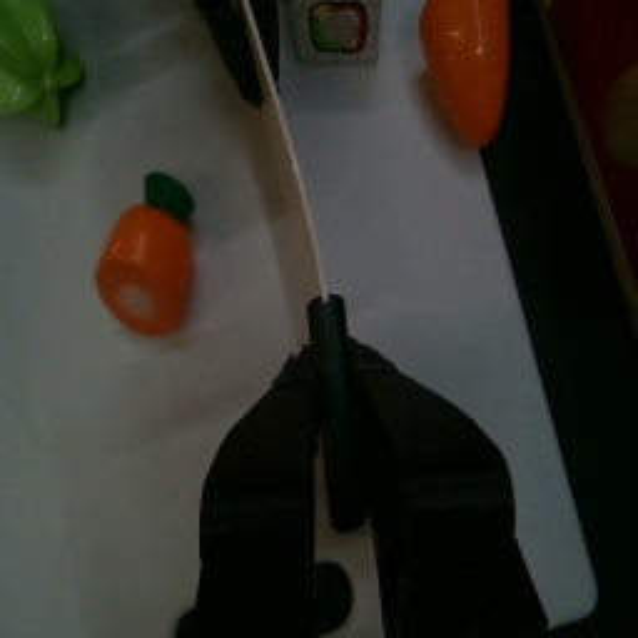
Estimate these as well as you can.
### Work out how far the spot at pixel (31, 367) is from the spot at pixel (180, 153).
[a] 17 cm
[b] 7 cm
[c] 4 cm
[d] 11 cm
d

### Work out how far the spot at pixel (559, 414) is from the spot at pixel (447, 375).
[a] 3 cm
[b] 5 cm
b

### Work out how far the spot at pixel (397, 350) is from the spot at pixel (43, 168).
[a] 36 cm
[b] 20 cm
b

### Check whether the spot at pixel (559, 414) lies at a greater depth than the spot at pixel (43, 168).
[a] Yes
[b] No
b

